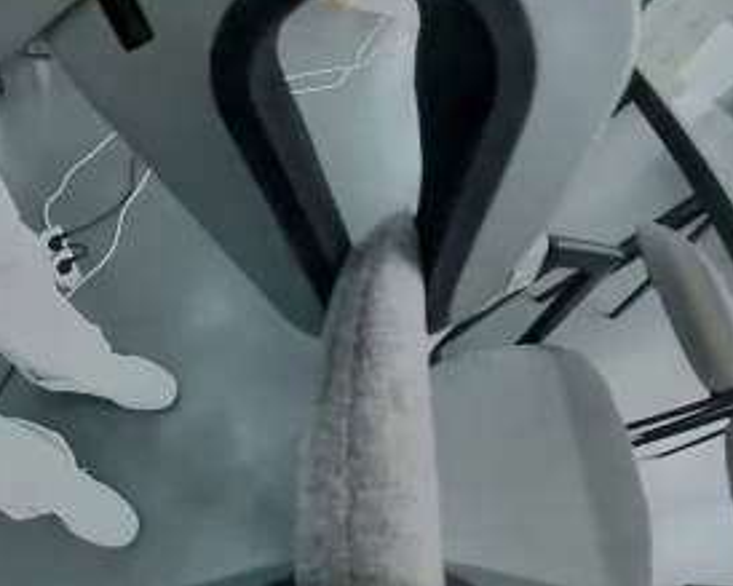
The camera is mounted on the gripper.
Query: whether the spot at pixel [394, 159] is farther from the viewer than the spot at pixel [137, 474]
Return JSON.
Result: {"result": true}
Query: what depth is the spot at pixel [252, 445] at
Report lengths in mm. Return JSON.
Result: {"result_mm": 801}
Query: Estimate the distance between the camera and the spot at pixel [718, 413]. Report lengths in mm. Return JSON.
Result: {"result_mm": 665}
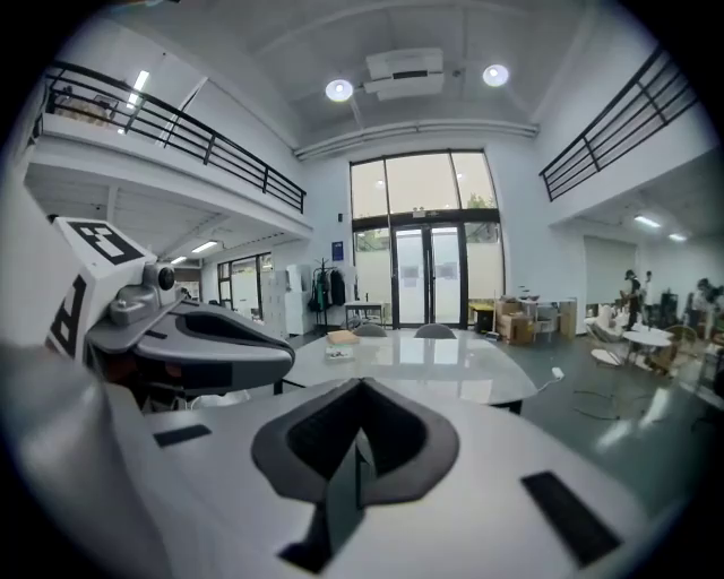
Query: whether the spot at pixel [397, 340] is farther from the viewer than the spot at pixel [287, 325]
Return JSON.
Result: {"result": false}
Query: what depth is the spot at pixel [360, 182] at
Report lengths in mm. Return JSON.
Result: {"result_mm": 4156}
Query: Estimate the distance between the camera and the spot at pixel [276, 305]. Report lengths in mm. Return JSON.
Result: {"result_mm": 4192}
